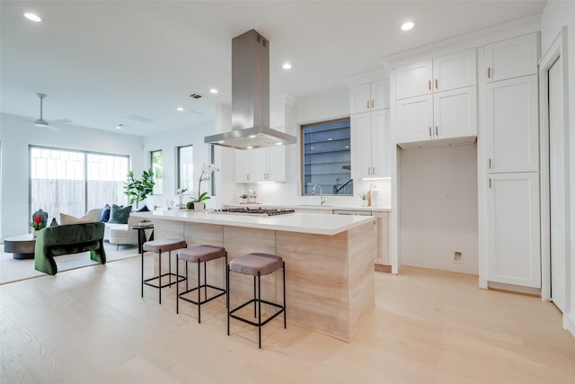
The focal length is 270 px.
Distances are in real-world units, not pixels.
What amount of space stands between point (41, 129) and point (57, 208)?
1.96m

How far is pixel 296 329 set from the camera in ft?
7.39

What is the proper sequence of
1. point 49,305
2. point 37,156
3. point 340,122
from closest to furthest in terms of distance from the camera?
point 49,305 < point 340,122 < point 37,156

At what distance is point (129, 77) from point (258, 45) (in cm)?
243

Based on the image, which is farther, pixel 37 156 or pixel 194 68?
pixel 37 156

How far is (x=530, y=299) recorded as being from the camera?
284 centimetres

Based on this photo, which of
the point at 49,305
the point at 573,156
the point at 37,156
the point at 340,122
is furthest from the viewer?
the point at 37,156

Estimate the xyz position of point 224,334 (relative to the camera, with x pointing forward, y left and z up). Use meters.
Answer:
(2.18, 0.52, -1.17)

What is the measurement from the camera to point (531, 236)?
2863 mm

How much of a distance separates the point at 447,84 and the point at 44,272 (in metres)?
6.04

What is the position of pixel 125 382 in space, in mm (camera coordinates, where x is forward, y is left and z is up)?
(1640, 998, -1172)

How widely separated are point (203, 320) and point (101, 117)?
6.03 meters

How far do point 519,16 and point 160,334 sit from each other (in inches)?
183

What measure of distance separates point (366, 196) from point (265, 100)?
2286mm

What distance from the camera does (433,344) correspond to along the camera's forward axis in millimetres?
2016

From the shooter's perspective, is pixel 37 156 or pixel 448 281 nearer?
pixel 448 281

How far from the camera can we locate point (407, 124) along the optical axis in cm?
357

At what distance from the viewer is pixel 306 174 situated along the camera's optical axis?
5.18 metres

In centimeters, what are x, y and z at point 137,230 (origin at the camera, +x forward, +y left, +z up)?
(541, 306, -78)

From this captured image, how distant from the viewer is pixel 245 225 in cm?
215

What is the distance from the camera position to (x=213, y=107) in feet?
18.5

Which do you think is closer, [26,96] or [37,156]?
[26,96]

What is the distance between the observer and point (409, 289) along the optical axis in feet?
10.3
